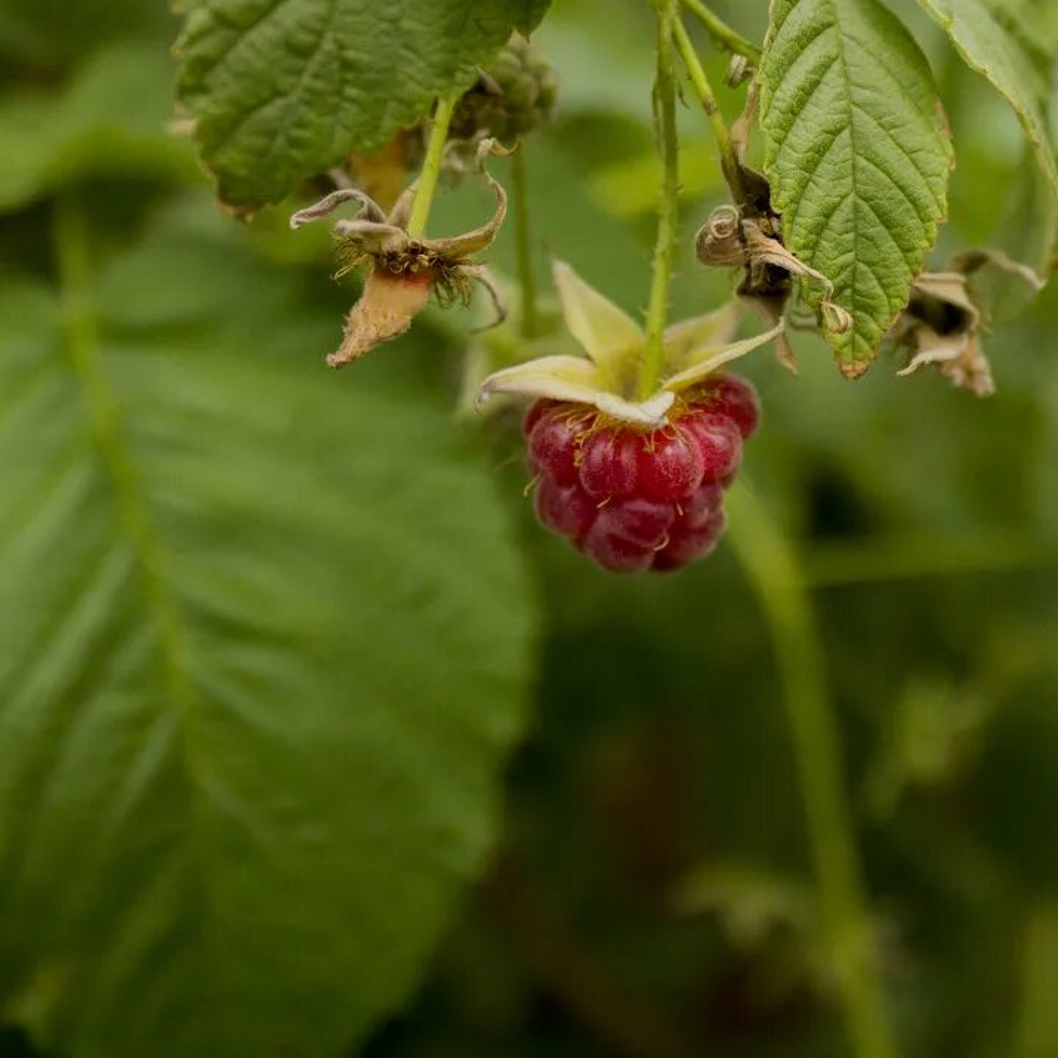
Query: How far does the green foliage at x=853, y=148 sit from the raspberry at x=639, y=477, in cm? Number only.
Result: 2.5
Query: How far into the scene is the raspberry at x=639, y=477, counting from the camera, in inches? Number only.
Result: 6.1
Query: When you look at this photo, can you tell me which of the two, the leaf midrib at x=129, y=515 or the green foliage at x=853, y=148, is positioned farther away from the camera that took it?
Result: leaf midrib
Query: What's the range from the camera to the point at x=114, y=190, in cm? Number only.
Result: 25.8
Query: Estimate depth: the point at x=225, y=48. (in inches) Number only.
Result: 5.9
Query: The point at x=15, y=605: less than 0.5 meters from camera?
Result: Yes.
